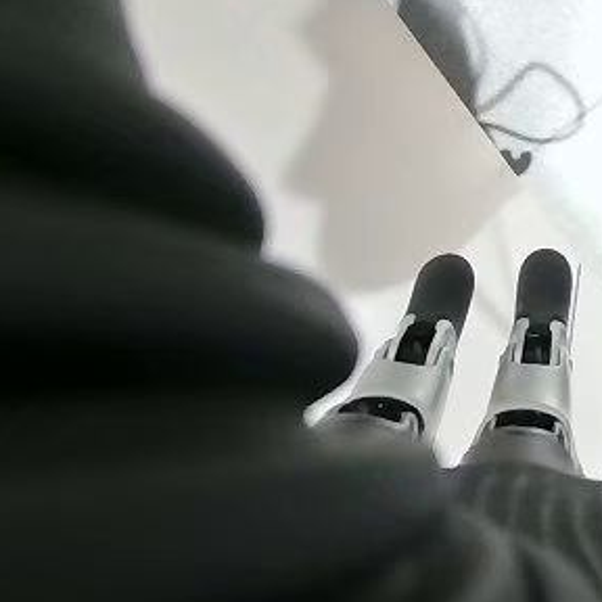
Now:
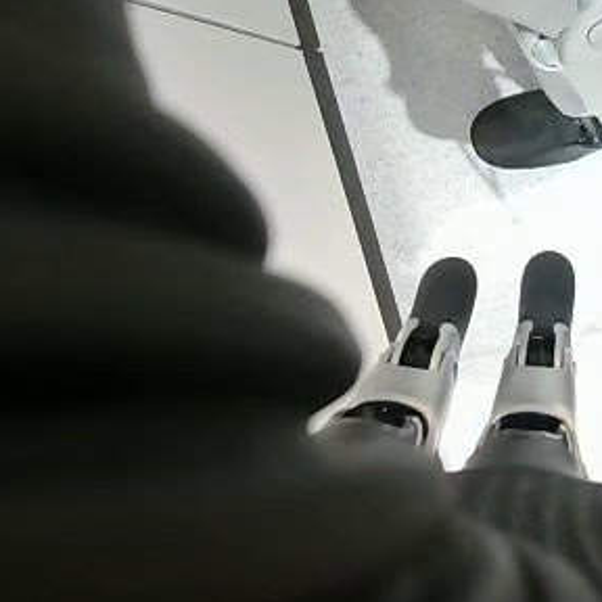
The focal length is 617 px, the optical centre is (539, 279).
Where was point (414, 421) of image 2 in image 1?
on the gripper
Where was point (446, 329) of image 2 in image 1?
on the gripper
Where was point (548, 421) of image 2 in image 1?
on the gripper
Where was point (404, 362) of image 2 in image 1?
on the gripper
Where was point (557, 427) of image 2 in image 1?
on the gripper
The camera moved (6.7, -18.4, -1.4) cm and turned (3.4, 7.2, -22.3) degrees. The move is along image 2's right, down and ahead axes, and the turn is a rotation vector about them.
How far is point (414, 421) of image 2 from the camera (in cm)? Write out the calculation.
Match in image 1: it moves with the camera, so can't triangulate
Estimated depth ≈ 9.5 cm
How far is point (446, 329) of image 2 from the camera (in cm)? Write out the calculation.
Match in image 1: it moves with the camera, so can't triangulate
Estimated depth ≈ 12.0 cm
